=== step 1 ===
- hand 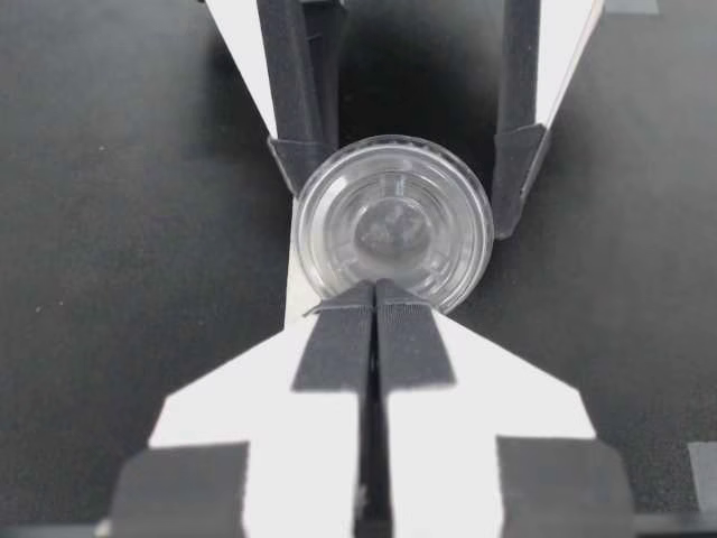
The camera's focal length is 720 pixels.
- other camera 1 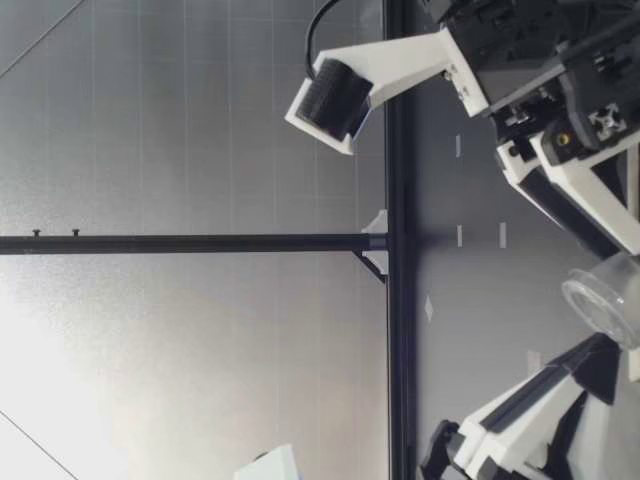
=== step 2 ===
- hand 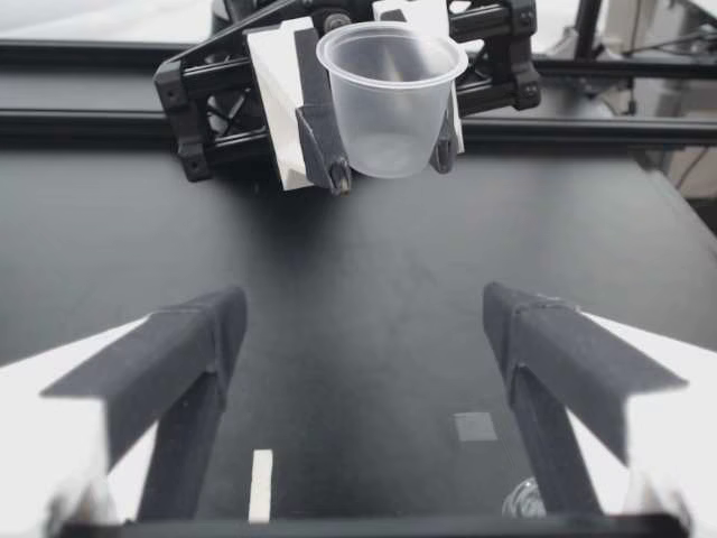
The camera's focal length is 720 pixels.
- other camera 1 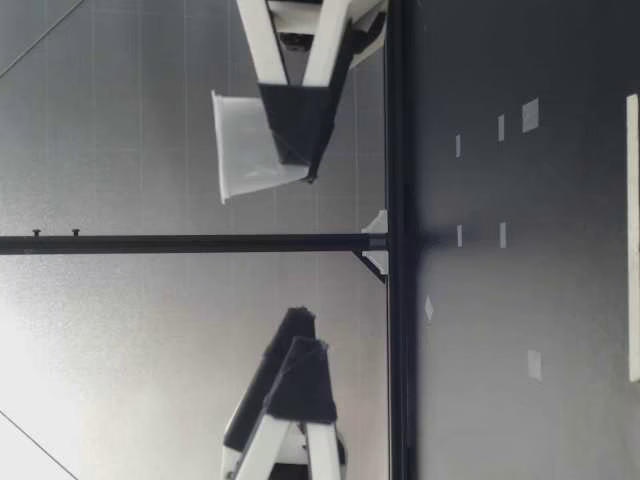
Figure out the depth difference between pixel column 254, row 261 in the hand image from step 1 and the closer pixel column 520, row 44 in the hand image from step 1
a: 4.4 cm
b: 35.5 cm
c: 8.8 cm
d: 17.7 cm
a

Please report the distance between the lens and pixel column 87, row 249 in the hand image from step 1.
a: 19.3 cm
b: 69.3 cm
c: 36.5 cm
a

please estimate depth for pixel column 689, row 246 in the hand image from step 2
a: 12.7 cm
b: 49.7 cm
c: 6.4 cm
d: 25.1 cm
b

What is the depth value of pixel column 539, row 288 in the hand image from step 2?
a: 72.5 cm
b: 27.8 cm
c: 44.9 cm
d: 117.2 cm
c

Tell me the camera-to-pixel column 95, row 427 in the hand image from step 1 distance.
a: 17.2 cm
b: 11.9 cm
a

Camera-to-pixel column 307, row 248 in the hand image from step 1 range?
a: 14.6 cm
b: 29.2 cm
a

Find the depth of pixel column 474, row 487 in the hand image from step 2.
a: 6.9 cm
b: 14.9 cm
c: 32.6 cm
c

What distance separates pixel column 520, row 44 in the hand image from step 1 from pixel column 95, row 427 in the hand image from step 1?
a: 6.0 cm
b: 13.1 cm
b

